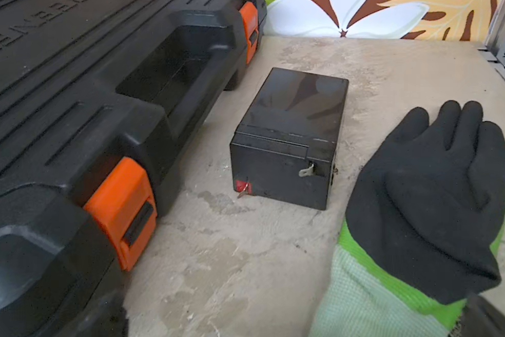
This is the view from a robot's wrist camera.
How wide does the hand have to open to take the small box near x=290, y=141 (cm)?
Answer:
I'd estimate 6.8 centimeters.
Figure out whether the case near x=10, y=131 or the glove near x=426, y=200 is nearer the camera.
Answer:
The nearer one is the case.
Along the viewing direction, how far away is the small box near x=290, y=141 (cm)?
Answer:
Roughly 22.9 centimeters.
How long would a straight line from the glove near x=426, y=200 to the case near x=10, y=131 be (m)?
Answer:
My estimate is 0.248 meters.
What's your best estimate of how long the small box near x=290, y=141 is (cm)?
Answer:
I'd guess 10.4 centimeters.
